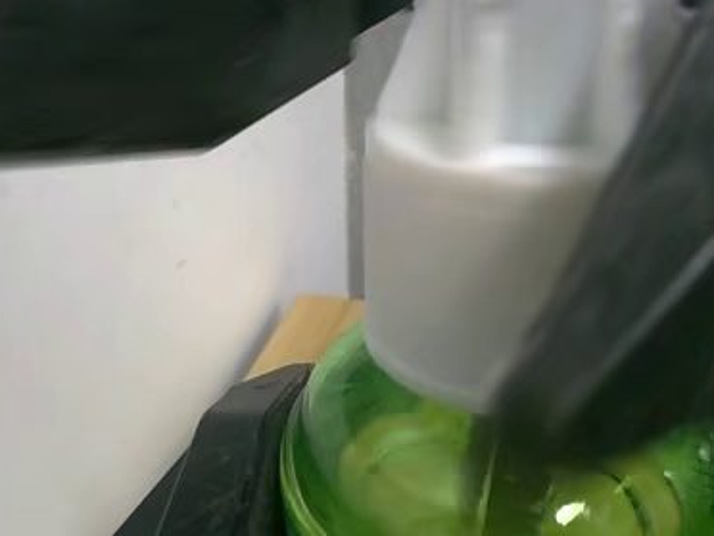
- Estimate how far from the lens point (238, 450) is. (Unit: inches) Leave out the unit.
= 2.7
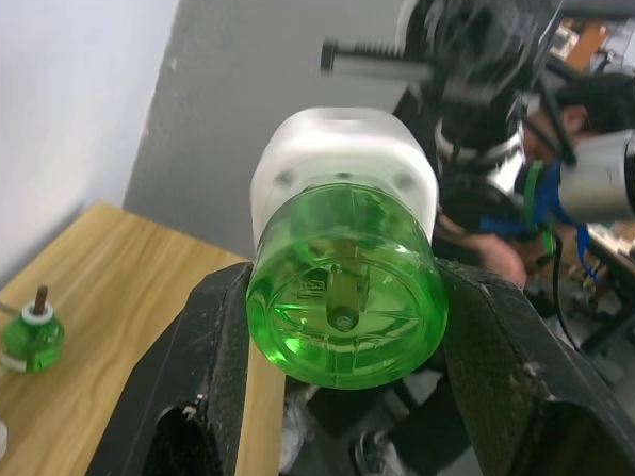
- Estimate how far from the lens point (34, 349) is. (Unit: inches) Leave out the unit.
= 12.7
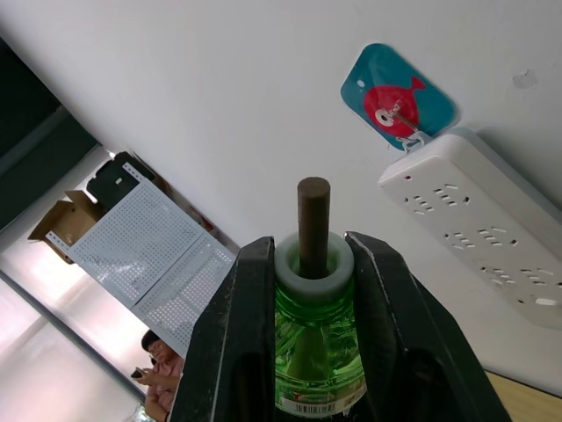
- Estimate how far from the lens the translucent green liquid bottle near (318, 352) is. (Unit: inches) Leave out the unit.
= 3.6
